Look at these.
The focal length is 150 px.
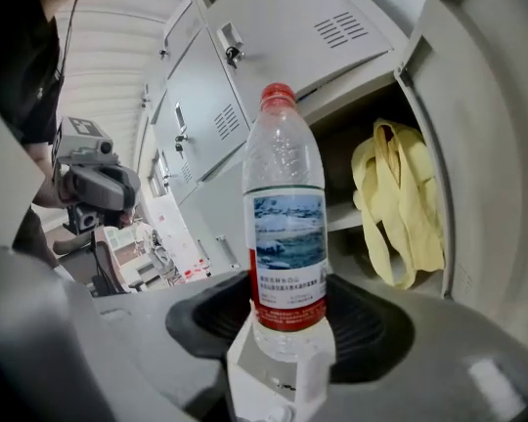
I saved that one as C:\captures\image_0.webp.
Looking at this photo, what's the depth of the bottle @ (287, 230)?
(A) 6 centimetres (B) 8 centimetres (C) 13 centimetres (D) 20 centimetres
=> (B)
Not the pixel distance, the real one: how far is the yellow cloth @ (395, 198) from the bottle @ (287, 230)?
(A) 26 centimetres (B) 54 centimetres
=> (A)
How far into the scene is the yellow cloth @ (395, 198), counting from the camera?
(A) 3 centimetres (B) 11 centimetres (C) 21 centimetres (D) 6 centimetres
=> (C)
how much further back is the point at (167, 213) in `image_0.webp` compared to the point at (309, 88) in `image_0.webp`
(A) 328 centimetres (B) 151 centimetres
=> (B)
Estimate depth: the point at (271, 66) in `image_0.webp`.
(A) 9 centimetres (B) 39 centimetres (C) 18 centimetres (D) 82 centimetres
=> (C)
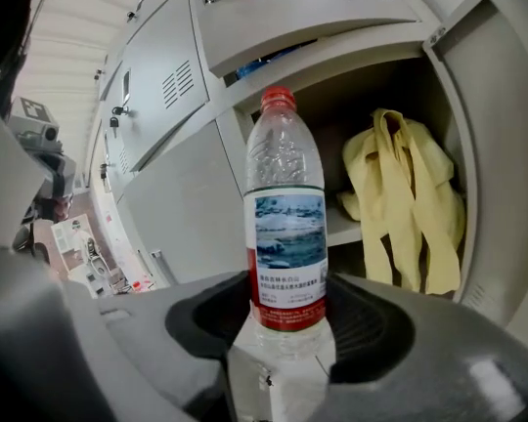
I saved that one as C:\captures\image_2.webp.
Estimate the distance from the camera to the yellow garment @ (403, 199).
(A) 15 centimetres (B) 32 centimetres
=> (A)
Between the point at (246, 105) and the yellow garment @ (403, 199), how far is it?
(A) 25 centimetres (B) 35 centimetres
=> (A)
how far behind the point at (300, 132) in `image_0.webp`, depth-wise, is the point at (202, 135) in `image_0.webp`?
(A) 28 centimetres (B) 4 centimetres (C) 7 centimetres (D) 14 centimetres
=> (A)
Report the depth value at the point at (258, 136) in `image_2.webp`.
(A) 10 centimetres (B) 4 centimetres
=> (A)
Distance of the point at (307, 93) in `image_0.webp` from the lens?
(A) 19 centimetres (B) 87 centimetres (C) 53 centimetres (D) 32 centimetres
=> (A)
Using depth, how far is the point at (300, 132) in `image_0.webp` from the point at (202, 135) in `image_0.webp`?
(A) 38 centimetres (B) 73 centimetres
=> (A)
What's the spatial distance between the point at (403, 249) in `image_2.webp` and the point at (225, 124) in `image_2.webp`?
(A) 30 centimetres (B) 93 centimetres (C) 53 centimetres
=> (A)
